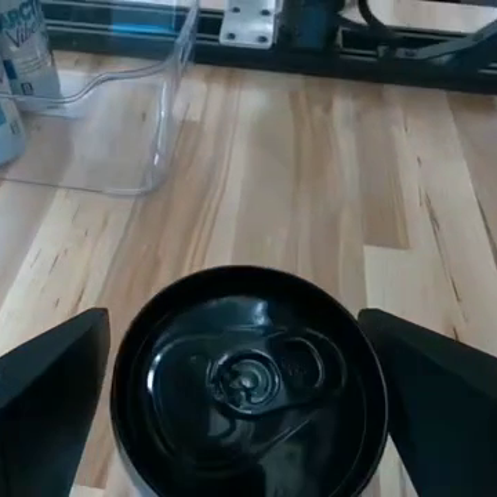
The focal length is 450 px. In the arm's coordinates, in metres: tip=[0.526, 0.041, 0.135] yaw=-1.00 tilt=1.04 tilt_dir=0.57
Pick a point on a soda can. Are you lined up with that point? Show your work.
Soda can: at (250, 380)
Where the gripper would land if lowered vertically: (240, 329)
Error right in the picture ≈ 0.000 m
Error up in the picture ≈ -0.018 m
Picture right, in the arm's axes = (cos(yaw), sin(yaw)) = (cos(-1.00), sin(-1.00)) = (0.540, -0.841)
Picture up, in the arm's axes = (-sin(yaw), cos(yaw)) = (0.841, 0.540)
Move = error right × picture right + error up × picture up = 0.000 × (0.540, -0.841) + (-0.018) × (0.841, 0.540) = (-0.015, -0.010) m
Goal = tip + move = (0.526, 0.041) + (-0.015, -0.010) = (0.511, 0.031) m
Distance to move = √((-0.015)² + (-0.010)²) = 0.018 m
Lined up (within 0.02 m)? 0.018 < 0.02, so yes
